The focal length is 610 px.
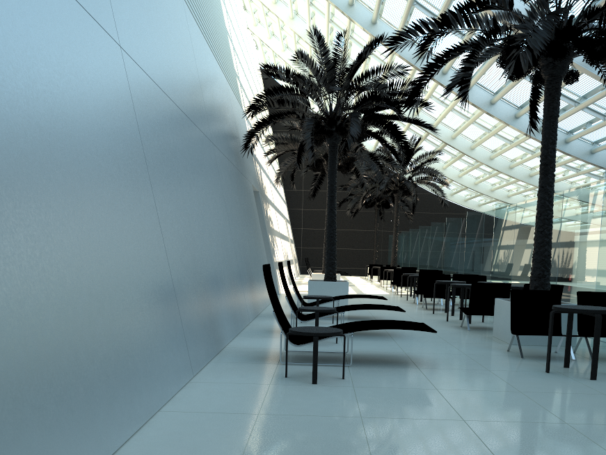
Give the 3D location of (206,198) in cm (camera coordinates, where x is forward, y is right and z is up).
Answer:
(925, -144, 41)

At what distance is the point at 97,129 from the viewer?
4.91 meters

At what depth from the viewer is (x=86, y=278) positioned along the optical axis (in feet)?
12.9

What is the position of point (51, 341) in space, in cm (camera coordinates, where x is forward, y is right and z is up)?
(323, -135, -61)

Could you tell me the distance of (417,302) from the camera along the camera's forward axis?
54.5 ft

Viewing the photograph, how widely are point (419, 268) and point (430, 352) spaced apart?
18.2 m

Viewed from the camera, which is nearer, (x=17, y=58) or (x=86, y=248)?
(x=17, y=58)

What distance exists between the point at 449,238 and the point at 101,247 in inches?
681

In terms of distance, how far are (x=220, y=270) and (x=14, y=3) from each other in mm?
5540

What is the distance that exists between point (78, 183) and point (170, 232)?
231cm

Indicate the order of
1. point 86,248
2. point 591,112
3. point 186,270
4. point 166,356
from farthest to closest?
point 591,112 > point 186,270 > point 166,356 > point 86,248

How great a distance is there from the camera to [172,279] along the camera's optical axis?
6145 millimetres

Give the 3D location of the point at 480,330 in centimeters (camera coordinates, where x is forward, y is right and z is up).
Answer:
(1092, 325, -186)

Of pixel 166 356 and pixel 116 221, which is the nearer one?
pixel 116 221

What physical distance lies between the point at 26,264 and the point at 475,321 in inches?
424

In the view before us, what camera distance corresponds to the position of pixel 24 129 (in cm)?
360

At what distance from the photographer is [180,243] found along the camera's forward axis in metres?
6.85

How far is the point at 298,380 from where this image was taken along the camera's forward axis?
6.01 meters

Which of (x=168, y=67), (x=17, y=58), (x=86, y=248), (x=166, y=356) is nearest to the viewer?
(x=17, y=58)

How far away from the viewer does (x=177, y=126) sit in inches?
323

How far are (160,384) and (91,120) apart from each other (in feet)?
6.96

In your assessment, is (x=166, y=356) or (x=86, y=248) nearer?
(x=86, y=248)

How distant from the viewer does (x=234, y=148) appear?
14710 mm
